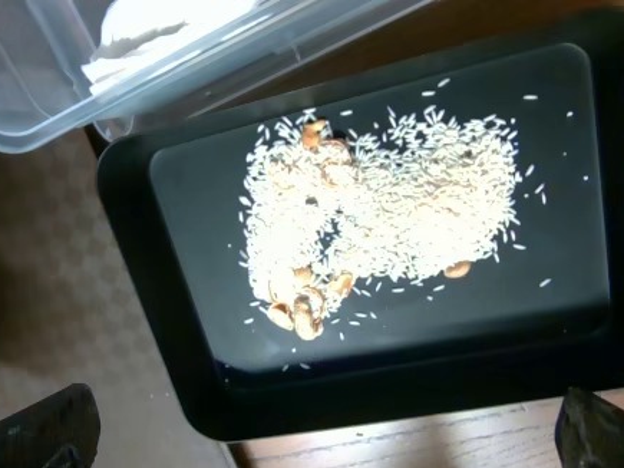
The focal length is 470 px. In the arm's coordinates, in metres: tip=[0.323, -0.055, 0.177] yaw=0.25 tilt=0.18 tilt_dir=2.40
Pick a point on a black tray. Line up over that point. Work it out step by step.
Black tray: at (508, 339)
Where the gripper would land: (354, 230)
Gap right in the picture: about 0.095 m
Gap up in the picture: about -0.067 m
Picture right, in the arm's axes = (cos(yaw), sin(yaw)) = (cos(0.25), sin(0.25)) = (0.969, 0.247)
Picture up, in the arm's axes = (-sin(yaw), cos(yaw)) = (-0.247, 0.969)
Move = gap right * picture right + gap up * picture up = 0.095 * (0.969, 0.247) + (-0.067) * (-0.247, 0.969) = (0.109, -0.041) m
Goal = tip + move = (0.323, -0.055) + (0.109, -0.041) = (0.432, -0.096) m
Distance to move = sqrt(0.109^2 + (-0.041)^2) = 0.116 m
Lined up before the move (within 0.02 m)? 0.116 >= 0.02, so no
